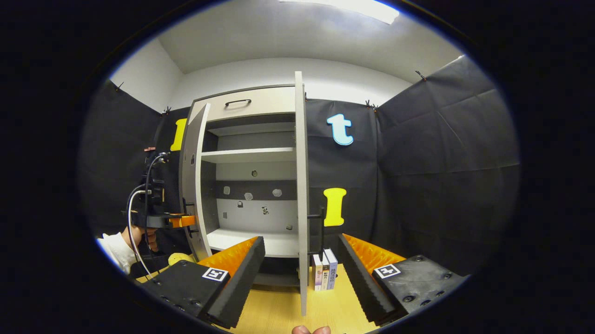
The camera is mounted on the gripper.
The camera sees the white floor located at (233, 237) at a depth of 61cm.
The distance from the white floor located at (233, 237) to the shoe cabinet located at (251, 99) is 71cm.
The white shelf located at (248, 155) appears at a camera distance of 55cm.
